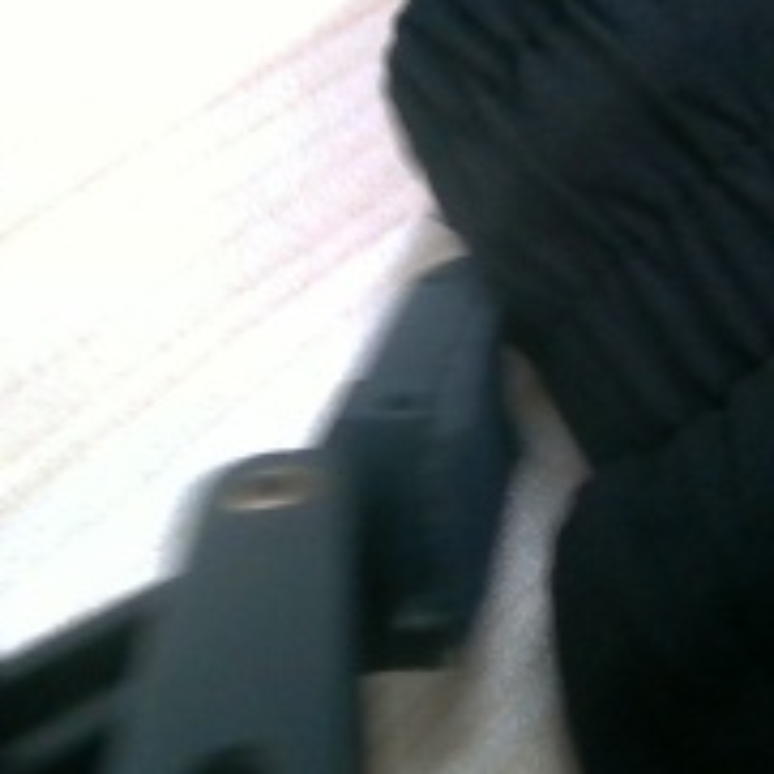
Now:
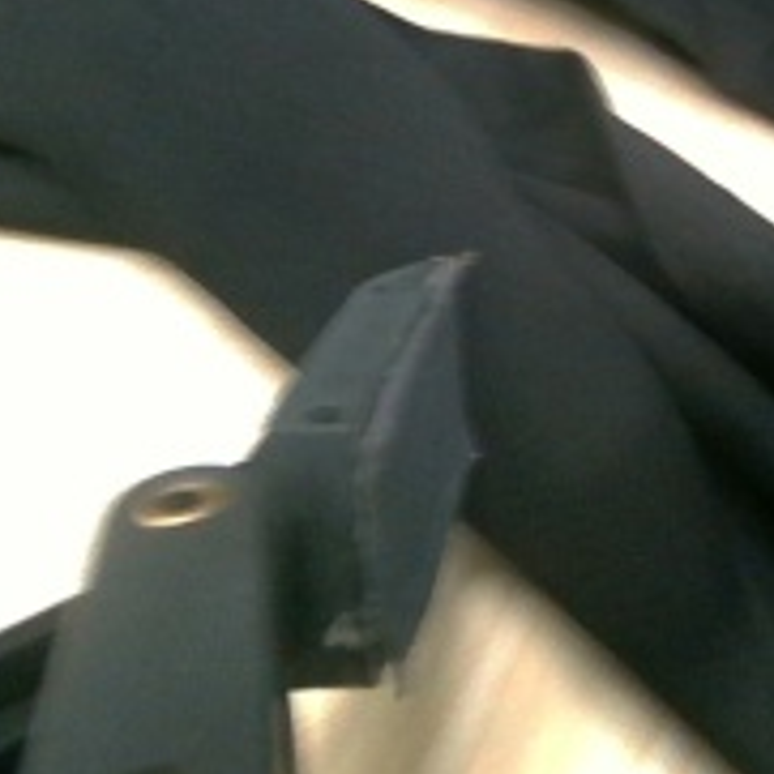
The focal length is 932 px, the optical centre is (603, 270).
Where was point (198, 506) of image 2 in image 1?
on the gripper
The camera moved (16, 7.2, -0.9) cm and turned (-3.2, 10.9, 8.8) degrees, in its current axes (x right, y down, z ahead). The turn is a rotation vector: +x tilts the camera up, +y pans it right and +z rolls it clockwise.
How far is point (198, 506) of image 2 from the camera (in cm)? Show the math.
Match in image 1: it moves with the camera, so can't triangulate
Estimated depth: about 6.3 cm
